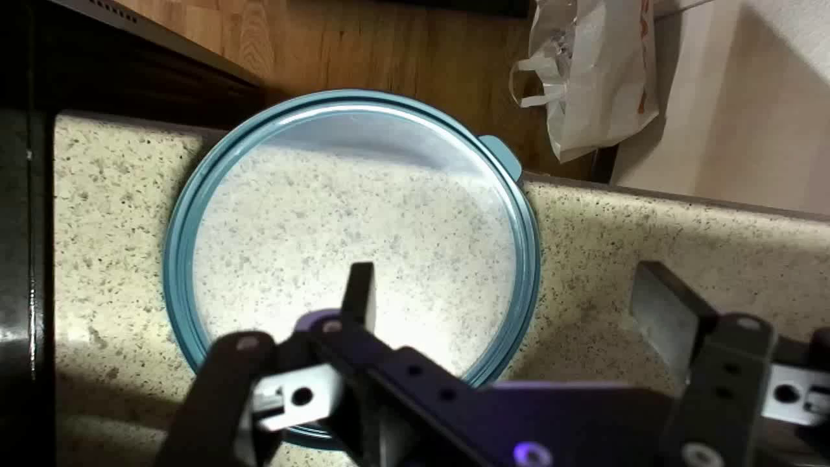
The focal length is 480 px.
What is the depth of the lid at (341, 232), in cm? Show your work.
True span ≈ 28.9 cm
Opposite edges: (171, 222), (537, 245)
Apparent span = sqrt((537 - 171)^2 + (245 - 222)^2) = 367 px
Distance from the camera = focal length * true span / apparent span = 480 * 28.9 / 367 = 37.8 cm
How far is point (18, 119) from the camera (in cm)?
31.9
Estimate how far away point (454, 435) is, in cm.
7.5
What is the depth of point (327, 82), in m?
1.158
